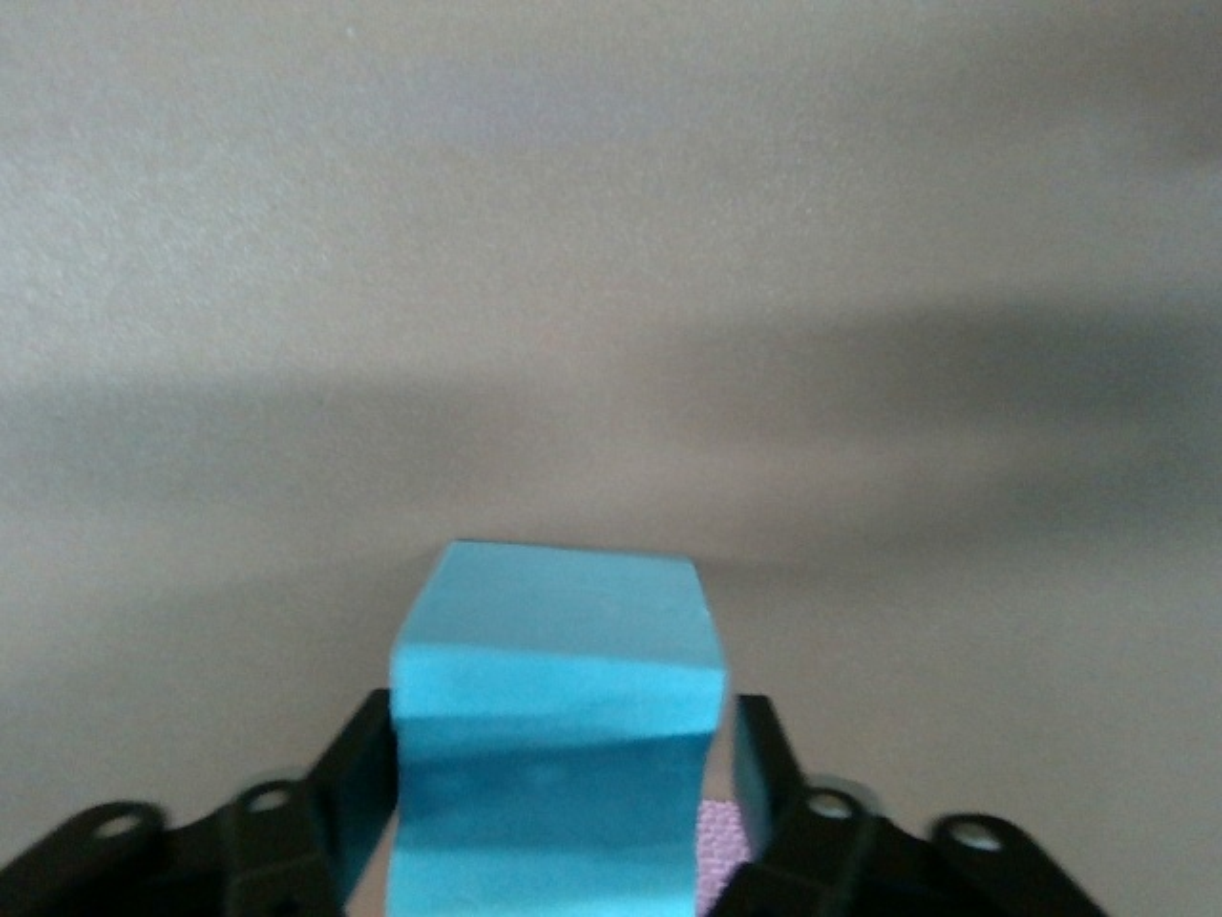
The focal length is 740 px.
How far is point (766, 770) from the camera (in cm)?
12.5
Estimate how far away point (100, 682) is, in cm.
18.9
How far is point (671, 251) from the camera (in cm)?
17.1
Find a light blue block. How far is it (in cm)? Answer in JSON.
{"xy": [558, 677], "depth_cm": 12.7}
